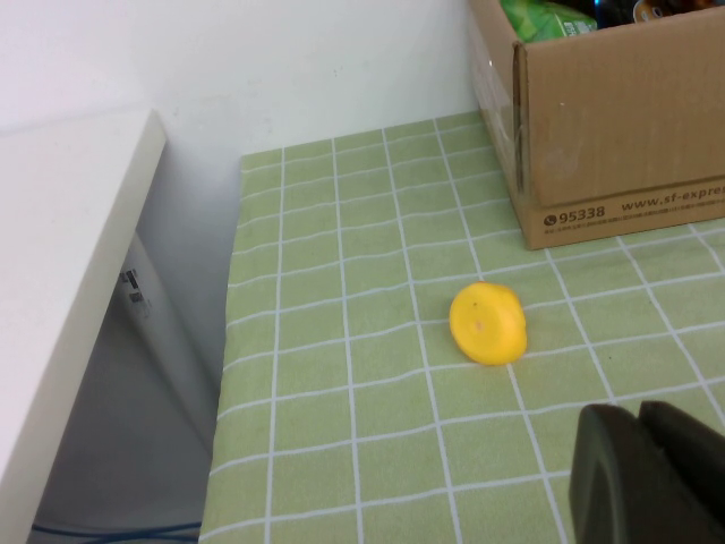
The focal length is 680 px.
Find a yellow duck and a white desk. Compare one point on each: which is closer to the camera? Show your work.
Yellow duck: at (487, 323), depth ≈ 40.9 cm
White desk: at (68, 285), depth ≈ 47.2 cm
Depths: 40.9 < 47.2
Closer to the camera: yellow duck
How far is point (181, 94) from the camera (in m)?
0.66
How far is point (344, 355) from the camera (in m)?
0.46
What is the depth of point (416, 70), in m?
0.65
